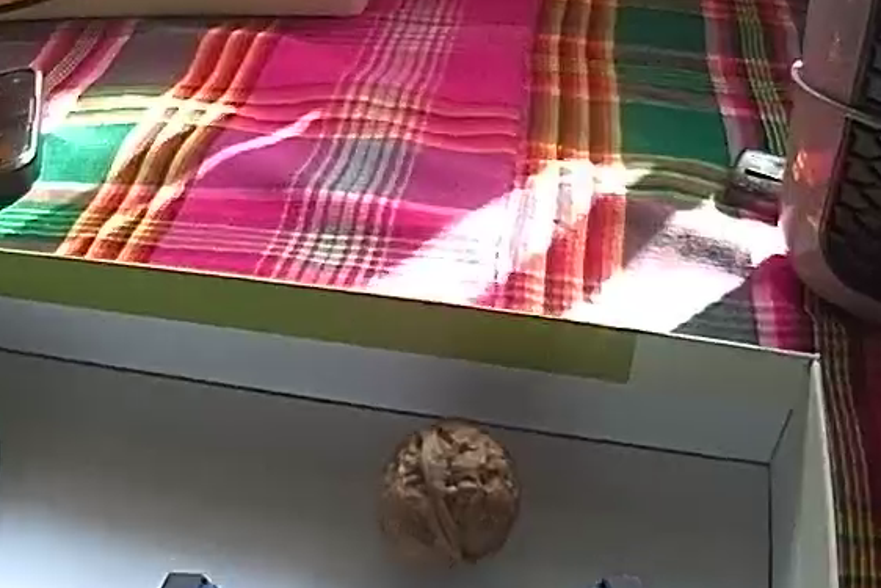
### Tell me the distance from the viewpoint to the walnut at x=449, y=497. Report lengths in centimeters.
17.6

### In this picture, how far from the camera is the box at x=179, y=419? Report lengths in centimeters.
22.0

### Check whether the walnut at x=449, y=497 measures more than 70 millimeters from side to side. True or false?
False.

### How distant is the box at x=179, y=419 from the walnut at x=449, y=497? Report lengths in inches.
3.0

